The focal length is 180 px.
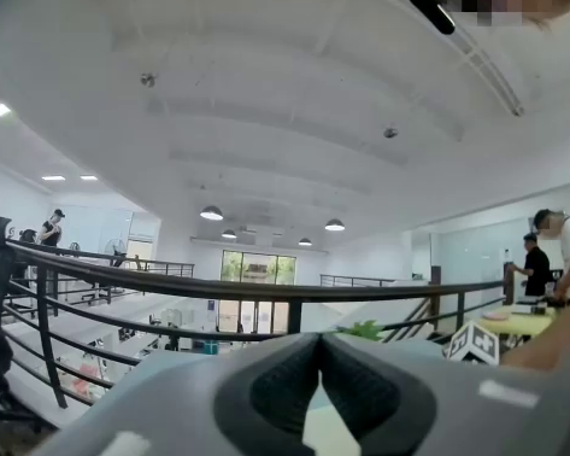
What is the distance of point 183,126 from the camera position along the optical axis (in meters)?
3.322

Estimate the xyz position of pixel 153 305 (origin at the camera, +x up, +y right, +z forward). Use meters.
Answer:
(-1.849, -3.370, 3.973)

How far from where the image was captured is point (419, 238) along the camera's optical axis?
445.9cm

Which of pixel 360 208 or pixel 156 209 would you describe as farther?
pixel 360 208

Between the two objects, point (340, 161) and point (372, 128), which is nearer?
point (372, 128)

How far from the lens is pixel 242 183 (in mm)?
5424

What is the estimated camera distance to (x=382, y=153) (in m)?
3.541

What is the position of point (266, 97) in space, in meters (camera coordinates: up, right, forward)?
(2.122, -0.349, 2.698)

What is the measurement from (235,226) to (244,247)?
0.954m

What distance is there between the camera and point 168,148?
402.4cm

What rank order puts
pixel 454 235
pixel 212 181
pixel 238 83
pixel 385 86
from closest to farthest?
1. pixel 385 86
2. pixel 238 83
3. pixel 454 235
4. pixel 212 181

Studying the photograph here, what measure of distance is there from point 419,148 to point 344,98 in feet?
6.709

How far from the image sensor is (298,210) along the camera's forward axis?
254.65 inches

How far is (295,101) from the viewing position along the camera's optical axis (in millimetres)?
2738

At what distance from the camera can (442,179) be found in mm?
2738

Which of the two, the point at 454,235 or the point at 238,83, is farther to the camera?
the point at 454,235

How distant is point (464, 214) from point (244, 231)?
20.881ft

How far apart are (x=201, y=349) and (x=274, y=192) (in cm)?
655.5

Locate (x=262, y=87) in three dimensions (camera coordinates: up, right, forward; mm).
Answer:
(2161, -413, 2510)

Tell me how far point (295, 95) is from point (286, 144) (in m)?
1.211

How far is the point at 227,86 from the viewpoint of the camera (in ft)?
8.193

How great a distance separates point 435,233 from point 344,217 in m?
3.154

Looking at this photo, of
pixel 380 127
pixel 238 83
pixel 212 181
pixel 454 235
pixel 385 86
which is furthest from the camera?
pixel 212 181
